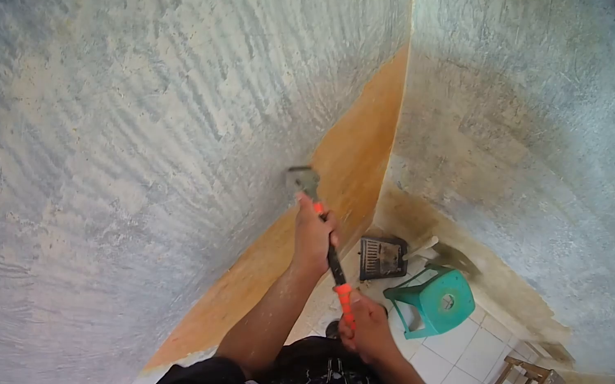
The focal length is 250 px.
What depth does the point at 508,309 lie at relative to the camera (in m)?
0.922

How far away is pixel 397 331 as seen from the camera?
1260mm

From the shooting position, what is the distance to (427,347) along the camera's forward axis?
1.198 meters

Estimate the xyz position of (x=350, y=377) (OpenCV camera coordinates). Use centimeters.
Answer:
(7.5, 30.8, 33.5)

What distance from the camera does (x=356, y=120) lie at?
0.504 m

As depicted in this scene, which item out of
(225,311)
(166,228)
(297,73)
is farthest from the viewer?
(225,311)

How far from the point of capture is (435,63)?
0.467 m

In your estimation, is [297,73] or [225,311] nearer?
[297,73]

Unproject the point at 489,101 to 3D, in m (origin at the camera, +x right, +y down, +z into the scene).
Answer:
(0.406, -0.209, 0.429)

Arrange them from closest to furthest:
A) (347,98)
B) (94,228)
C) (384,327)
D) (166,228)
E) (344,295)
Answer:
(94,228) → (166,228) → (384,327) → (344,295) → (347,98)

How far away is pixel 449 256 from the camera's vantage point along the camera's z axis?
1.092 meters

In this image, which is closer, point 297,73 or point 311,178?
point 297,73

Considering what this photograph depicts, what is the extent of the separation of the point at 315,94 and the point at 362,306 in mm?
326

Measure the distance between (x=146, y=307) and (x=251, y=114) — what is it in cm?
31.6

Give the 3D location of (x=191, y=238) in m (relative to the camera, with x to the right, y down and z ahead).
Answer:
(-0.154, 0.061, 0.307)

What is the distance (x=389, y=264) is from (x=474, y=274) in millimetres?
533

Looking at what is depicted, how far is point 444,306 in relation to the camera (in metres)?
0.885

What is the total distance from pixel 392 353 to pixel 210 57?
0.438 meters

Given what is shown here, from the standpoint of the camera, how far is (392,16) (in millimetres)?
362

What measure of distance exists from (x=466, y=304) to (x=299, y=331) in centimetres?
99.8

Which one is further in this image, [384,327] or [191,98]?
[384,327]

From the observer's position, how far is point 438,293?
912 mm

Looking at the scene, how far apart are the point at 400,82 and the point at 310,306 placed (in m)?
1.308
